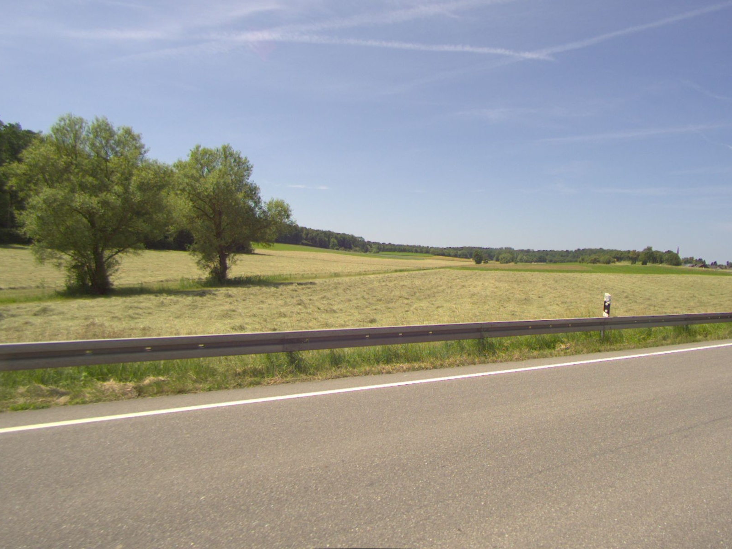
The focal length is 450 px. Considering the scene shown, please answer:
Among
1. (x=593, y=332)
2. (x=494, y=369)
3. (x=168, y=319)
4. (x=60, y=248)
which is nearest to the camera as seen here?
(x=494, y=369)

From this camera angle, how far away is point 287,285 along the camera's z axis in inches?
1637

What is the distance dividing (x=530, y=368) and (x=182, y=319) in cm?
1795

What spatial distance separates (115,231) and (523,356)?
1291 inches

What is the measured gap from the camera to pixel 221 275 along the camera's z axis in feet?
155

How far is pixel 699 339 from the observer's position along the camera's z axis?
11.8 metres

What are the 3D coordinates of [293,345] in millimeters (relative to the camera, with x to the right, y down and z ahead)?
(-1114, 1048, 6873)

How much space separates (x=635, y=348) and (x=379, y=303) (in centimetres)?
2332

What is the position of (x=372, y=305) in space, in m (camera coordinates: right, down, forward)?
(0.44, 2.05, 30.70)

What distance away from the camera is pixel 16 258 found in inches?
2412

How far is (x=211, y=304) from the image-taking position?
25.2 metres

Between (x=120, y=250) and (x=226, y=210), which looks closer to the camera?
(x=120, y=250)

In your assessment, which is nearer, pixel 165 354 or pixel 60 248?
pixel 165 354

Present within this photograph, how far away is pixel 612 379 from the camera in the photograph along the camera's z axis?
695cm

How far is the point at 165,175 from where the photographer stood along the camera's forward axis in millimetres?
32560

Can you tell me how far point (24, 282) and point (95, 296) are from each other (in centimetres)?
1036

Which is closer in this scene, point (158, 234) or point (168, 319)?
point (168, 319)

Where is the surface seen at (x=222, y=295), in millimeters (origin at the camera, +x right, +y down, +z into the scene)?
(-10260, 1442, 32060)

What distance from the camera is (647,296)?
52020mm

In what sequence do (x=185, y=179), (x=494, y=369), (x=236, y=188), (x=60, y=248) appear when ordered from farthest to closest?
1. (x=236, y=188)
2. (x=185, y=179)
3. (x=60, y=248)
4. (x=494, y=369)

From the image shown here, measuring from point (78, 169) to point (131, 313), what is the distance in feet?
50.0

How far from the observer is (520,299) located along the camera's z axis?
136ft

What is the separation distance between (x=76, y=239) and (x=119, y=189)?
4.44 m
